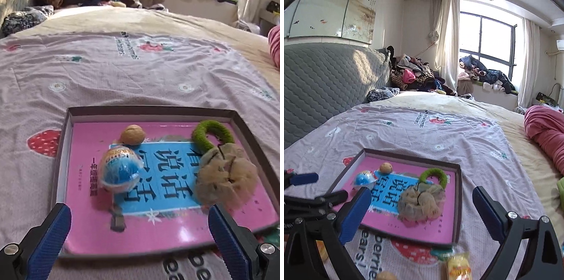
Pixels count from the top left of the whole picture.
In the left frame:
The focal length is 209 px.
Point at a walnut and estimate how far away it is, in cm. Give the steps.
Location: (132, 135)
Endpoints: (121, 131), (144, 139)
Apparent size = sqrt((144 - 121)**2 + (139 - 131)**2) = 24 px
Real size ~ 3.5 cm
Distance from the camera = focal length * real size / apparent size = 209 * 3.5 / 24 = 30.5 cm
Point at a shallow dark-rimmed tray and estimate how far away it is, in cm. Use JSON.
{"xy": [152, 112], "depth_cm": 34.6}
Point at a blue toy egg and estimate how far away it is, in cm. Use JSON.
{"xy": [120, 170], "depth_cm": 21.7}
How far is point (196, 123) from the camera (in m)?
0.365
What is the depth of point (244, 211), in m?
0.253
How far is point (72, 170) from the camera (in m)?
0.270
